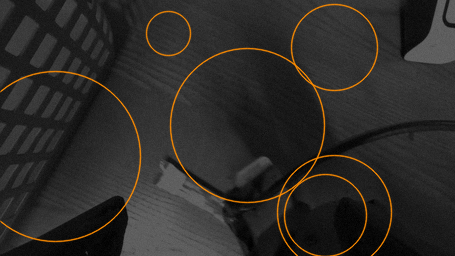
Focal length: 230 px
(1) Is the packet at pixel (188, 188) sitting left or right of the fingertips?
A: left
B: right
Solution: A
